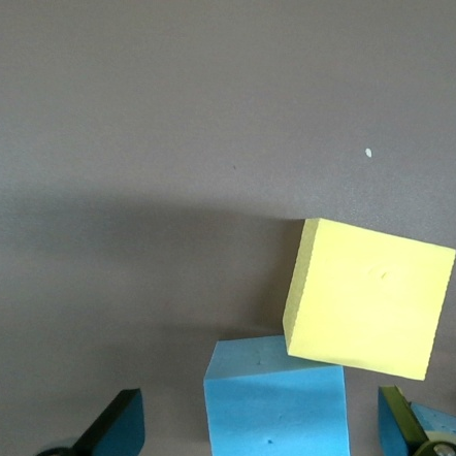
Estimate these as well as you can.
Prompt: Copying the photo's arrangement of the yellow block at column 365, row 296 and the light blue block at column 277, row 404 onto a shelf, which side would the yellow block at column 365, row 296 occupy, right or left?
Response: right

Prompt: After the wrist spins the camera half a turn around its viewing axis, where would the light blue block at column 277, row 404 be relative to the yellow block at column 365, row 296: left or right?
Response: right

